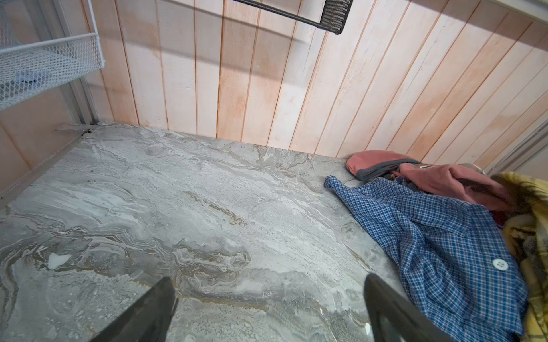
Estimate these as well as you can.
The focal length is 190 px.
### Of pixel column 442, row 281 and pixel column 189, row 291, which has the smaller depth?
pixel column 189, row 291

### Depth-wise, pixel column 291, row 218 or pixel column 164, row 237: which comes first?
pixel column 164, row 237

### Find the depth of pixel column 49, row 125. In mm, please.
358 mm

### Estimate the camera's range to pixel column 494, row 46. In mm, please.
414 mm

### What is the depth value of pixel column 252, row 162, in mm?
429 mm

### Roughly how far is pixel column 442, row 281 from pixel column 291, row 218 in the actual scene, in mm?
222 mm

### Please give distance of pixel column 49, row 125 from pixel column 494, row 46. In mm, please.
912 mm

